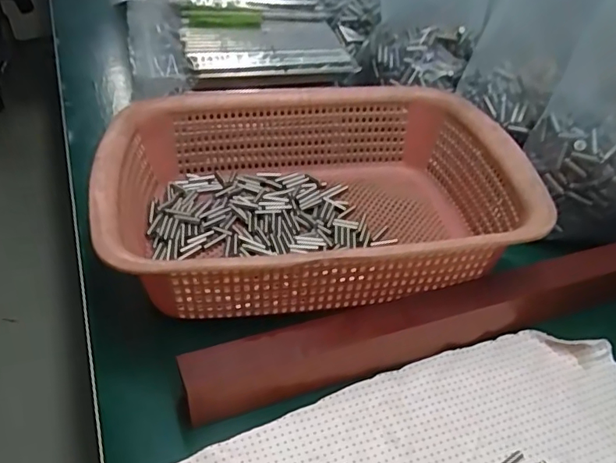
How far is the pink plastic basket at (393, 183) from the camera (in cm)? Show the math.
Edge pixels: (90, 213), (547, 189)
Real size: about 35.1 cm
Size in the image = sqrt((547 - 90)^2 + (213 - 189)^2) = 458 px
Focal length: about 520 px
Distance from the camera = focal length * real size / size in the image = 520 * 35.1 / 458 = 39.9 cm
